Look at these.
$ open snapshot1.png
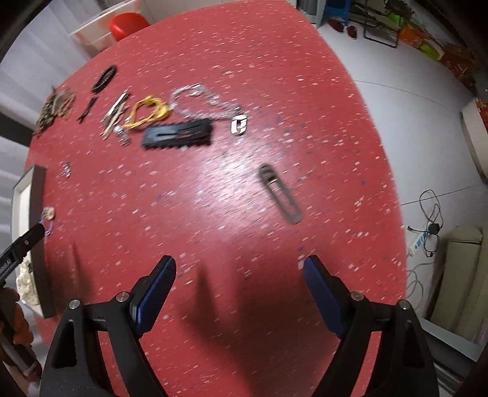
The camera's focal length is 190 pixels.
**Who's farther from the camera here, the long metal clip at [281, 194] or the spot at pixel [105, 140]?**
spot at pixel [105, 140]

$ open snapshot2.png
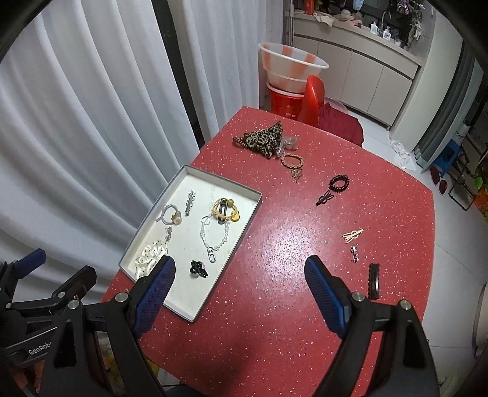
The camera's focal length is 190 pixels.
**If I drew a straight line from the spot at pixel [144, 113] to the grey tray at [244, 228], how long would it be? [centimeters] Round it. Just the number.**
42

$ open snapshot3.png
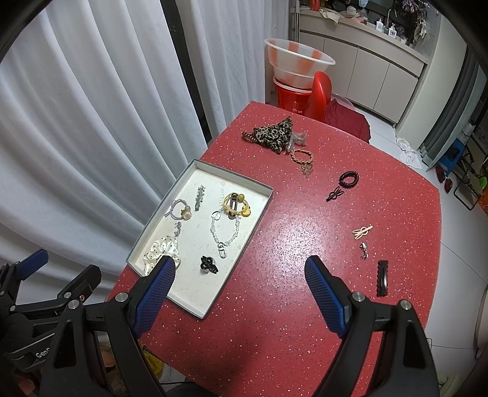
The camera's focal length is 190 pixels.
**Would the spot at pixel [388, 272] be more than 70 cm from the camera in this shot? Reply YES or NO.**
NO.

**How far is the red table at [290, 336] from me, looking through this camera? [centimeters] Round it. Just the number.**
28

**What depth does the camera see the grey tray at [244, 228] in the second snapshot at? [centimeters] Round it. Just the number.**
36

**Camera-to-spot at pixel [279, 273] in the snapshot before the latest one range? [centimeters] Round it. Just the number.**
34

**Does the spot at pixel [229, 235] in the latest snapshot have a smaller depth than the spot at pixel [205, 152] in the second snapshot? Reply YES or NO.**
YES.

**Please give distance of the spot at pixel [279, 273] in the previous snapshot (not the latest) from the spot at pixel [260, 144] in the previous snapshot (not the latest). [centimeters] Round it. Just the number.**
31

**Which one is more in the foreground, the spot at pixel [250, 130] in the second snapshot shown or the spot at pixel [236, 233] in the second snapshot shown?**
spot at pixel [236, 233] in the second snapshot shown

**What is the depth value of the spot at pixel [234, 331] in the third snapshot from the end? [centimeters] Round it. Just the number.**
15

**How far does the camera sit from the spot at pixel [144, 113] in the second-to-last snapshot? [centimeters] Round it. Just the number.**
43

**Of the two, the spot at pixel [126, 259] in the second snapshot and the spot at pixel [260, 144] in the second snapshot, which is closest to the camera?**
spot at pixel [126, 259] in the second snapshot

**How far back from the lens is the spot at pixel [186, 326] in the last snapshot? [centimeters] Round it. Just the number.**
31

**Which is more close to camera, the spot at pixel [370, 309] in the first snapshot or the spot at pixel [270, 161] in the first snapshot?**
spot at pixel [370, 309] in the first snapshot

